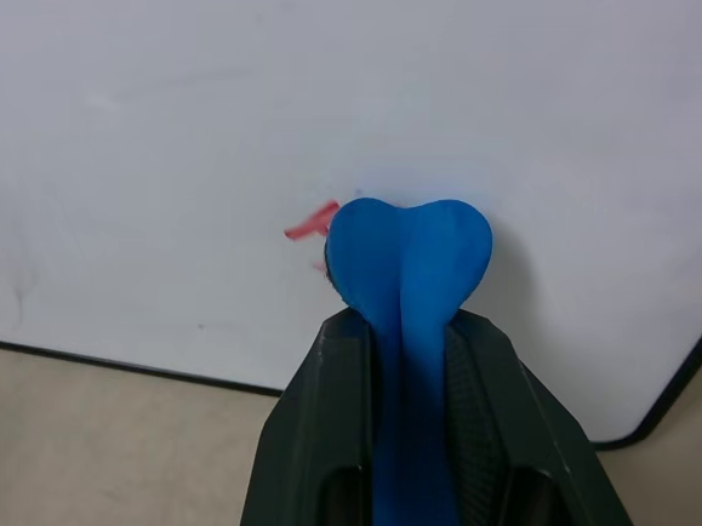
From this vantage point, how far off is the point at column 62, row 522, in mm? Just the number. -> 153
Guess how far the point at column 101, row 382 is from the lens. (in mm) Just the number. -> 172
Is the point at column 325, row 70 at less than 180mm from the camera? -> Yes
